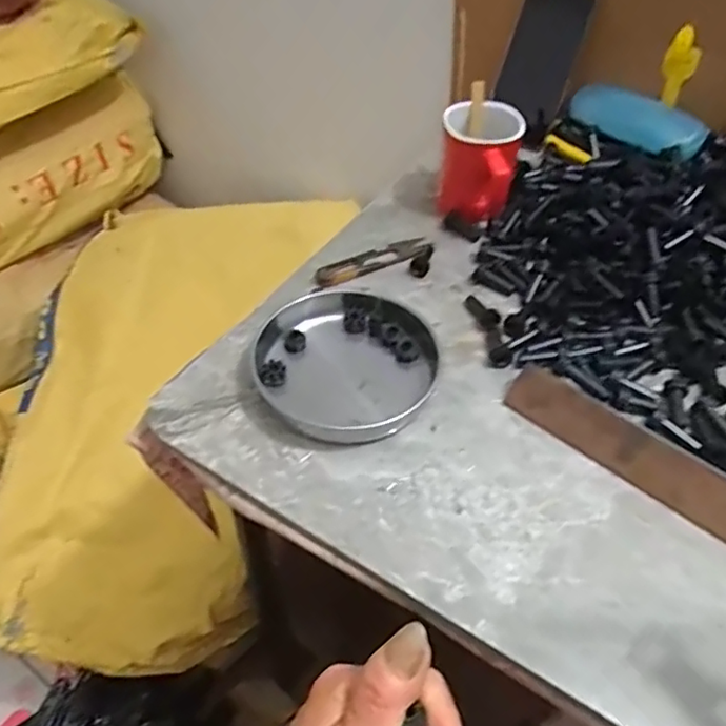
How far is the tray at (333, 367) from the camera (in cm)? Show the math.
Edge pixels: (250, 367), (439, 367)
Actual size ~ 14.7 cm
Apparent size = 439 - 250 = 189 px
Focal length ~ 640 px
Depth = focal length * actual size / apparent size = 640 * 14.7 / 189 = 49.8 cm
